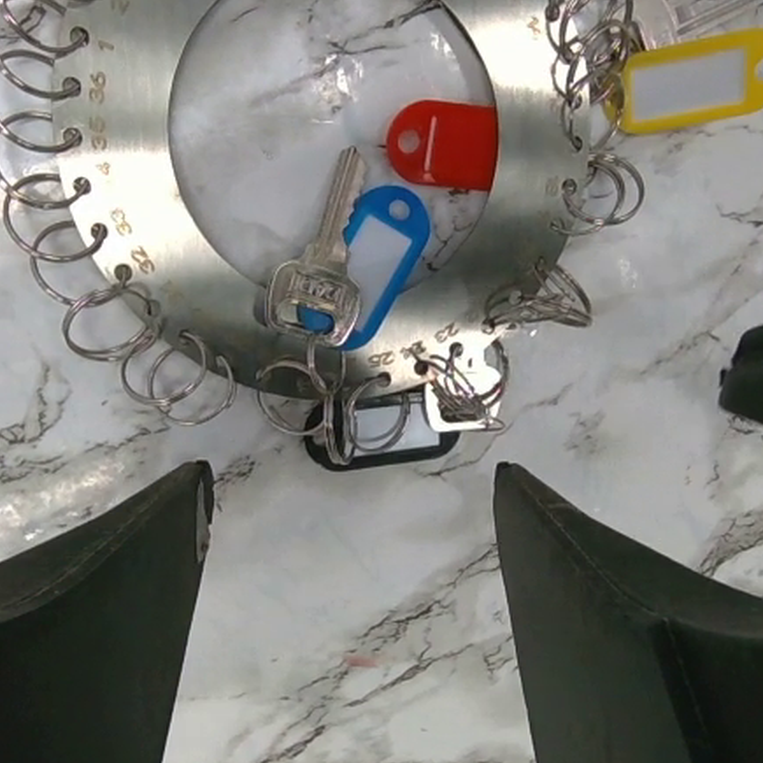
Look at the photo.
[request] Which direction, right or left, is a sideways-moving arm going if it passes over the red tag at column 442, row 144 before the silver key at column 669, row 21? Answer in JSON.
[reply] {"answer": "right"}
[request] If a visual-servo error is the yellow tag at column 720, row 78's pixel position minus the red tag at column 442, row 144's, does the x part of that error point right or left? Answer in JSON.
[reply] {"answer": "right"}
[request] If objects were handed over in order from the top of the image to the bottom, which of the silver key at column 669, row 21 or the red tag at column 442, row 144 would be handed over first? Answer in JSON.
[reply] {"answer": "the silver key"}
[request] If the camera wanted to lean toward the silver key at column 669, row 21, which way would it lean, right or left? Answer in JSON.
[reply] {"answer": "right"}
